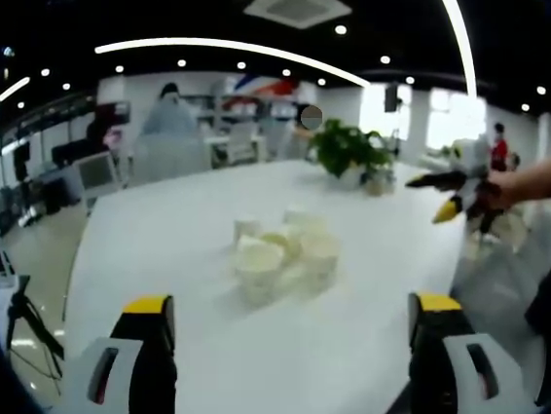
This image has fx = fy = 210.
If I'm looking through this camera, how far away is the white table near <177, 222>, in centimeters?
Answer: 57.6 centimeters
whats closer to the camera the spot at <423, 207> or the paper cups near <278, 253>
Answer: The paper cups near <278, 253>
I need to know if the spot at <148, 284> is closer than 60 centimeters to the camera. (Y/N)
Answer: Y
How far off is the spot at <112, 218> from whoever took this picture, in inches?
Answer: 22.7 inches
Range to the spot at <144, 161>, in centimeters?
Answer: 92.8 centimeters
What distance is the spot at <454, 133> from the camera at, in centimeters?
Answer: 332.5 centimeters
